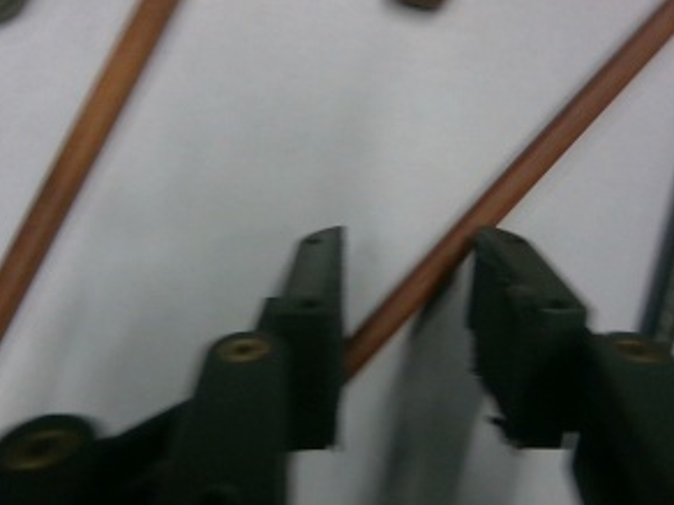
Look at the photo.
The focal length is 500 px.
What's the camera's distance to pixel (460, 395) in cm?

Its depth is about 10.6 cm.

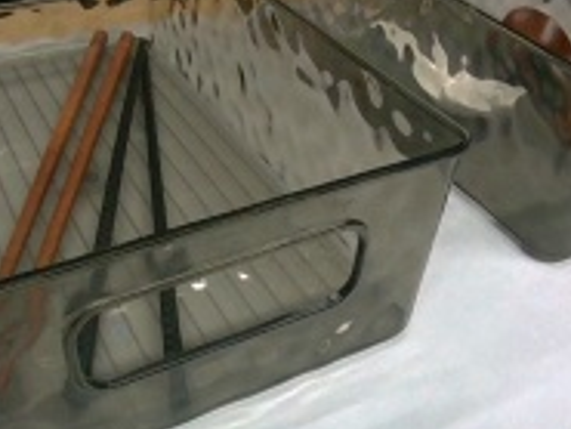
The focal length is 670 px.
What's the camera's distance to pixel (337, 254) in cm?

Its depth is about 26.3 cm.

